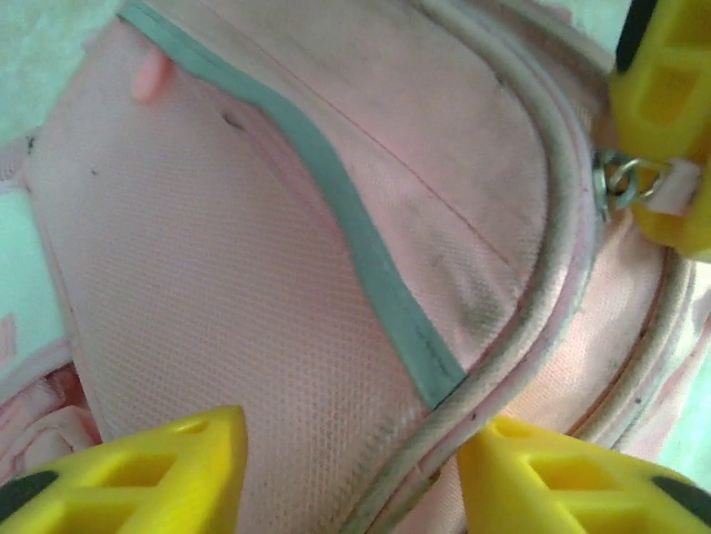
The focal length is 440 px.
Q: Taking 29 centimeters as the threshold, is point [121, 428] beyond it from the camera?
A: No.
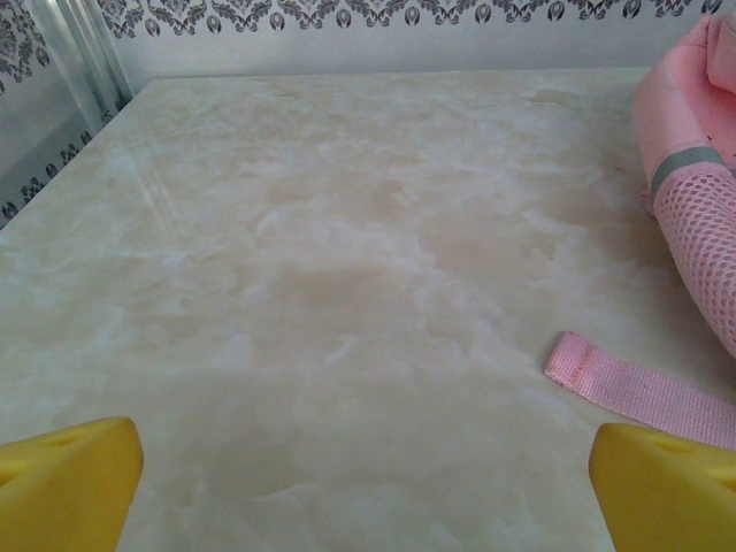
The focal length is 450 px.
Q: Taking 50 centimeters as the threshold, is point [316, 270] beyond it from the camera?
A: No.
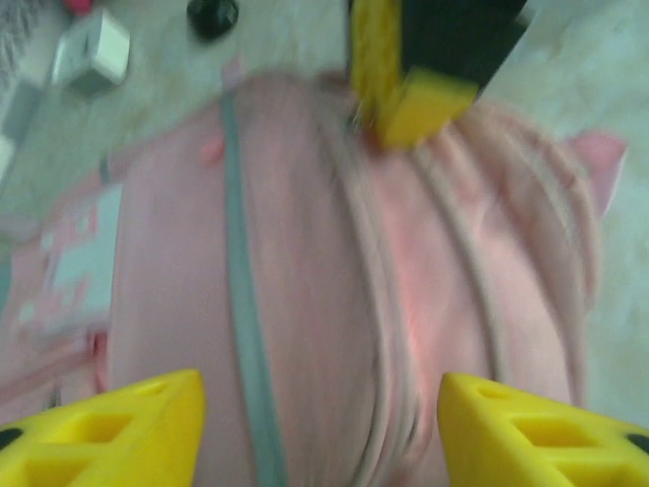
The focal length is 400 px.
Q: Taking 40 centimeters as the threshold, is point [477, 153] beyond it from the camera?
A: No.
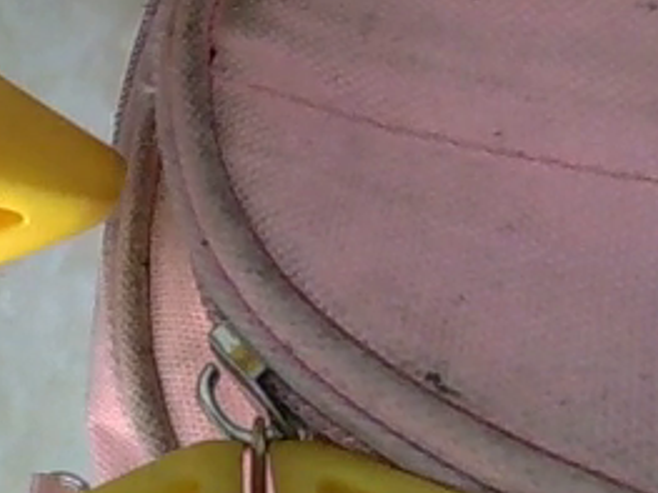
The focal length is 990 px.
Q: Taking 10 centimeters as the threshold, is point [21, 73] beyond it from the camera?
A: Yes.
